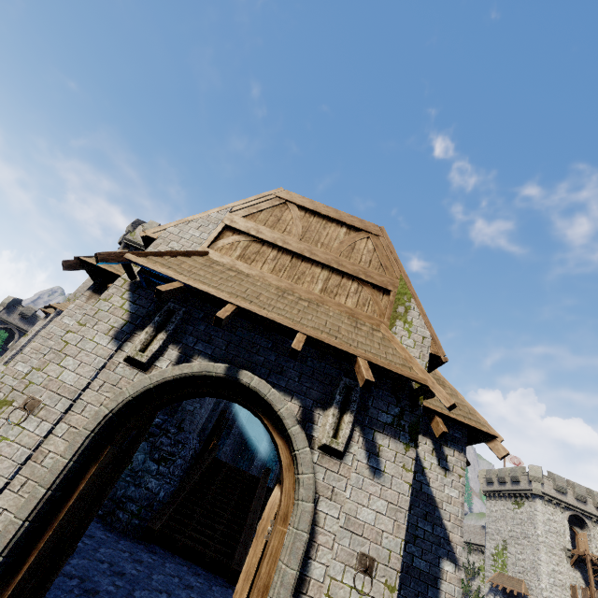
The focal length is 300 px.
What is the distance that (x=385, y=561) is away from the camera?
4.20 metres

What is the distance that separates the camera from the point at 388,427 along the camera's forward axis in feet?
17.1

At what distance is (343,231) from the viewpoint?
786 cm

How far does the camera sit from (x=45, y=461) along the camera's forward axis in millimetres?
4250

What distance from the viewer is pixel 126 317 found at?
18.2ft

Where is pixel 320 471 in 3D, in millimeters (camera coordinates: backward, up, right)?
(-4719, -2721, 347)

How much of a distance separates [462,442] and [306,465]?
6.03m

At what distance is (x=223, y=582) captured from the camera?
9461 millimetres

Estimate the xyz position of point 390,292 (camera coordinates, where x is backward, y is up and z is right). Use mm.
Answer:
(-6973, 142, 2124)

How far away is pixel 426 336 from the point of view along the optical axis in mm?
6352

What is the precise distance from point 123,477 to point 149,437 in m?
1.44

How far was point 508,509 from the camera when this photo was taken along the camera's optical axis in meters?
40.8

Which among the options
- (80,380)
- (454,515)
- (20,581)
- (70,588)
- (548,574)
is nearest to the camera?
(20,581)

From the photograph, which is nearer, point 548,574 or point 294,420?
point 294,420

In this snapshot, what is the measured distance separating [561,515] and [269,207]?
52.7 metres

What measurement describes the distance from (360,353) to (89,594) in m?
6.48

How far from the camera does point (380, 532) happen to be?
172 inches

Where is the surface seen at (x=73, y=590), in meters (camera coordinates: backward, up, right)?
(-5.25, -5.11, -3.97)

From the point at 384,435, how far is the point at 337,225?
5155 millimetres

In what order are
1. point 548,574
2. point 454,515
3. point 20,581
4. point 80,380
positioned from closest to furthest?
point 20,581, point 80,380, point 454,515, point 548,574

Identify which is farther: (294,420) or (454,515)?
(454,515)

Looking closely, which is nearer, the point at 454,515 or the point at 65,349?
the point at 65,349

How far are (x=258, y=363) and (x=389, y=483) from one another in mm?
2896
